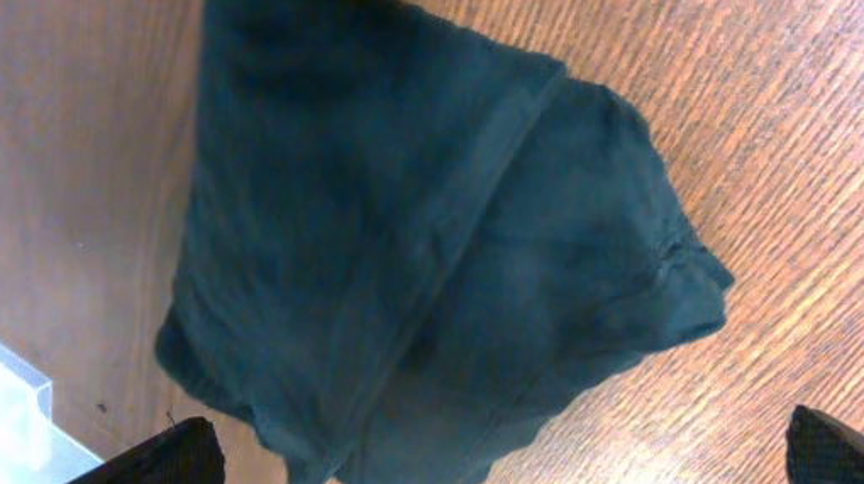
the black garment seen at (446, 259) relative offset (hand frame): Left 0.9 cm, then up 1.2 cm, then forward 5.0 cm.
